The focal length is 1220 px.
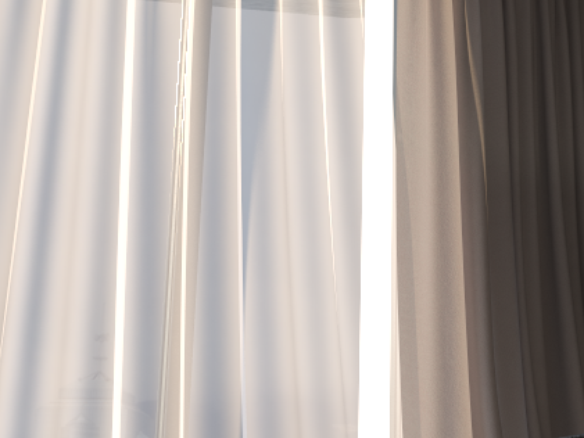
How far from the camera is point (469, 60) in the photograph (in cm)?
411

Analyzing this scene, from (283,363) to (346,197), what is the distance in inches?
23.0

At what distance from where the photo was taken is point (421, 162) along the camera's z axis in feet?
12.8

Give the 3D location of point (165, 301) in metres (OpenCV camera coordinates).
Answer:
(-0.32, 0.21, 3.26)

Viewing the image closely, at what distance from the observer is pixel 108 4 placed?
11.0 feet

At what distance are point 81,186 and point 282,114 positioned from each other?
0.68 meters

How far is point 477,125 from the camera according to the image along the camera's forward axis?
13.2 ft

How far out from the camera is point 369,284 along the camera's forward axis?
3739 millimetres

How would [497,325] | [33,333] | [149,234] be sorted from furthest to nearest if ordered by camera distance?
[497,325] > [149,234] > [33,333]

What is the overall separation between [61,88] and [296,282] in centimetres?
88

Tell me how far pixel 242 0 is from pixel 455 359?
1276 millimetres

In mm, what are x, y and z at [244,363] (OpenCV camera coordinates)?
(-122, 390, 3394)

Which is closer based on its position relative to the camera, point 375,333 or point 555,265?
point 375,333

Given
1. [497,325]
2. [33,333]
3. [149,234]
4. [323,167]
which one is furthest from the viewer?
[497,325]

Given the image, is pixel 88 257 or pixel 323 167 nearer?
pixel 88 257

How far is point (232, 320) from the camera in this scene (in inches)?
133

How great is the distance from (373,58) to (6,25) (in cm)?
124

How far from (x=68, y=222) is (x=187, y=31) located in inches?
25.6

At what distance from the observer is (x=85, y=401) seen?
313cm

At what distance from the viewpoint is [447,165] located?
395cm

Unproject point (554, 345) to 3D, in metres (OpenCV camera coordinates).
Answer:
(0.89, 0.44, 4.12)

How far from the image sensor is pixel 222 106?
138 inches
